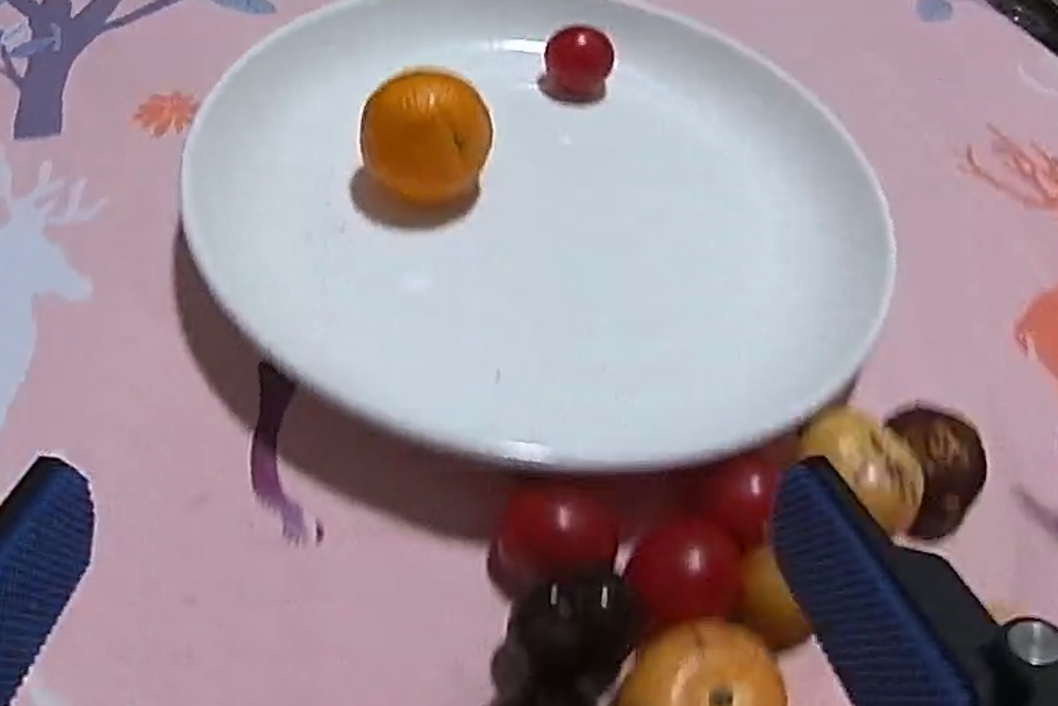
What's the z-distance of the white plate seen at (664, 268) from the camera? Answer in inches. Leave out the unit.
11.5
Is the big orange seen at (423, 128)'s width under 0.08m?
yes
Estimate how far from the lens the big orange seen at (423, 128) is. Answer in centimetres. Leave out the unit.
29.0
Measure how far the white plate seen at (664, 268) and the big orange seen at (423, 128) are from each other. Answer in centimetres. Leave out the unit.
9.9
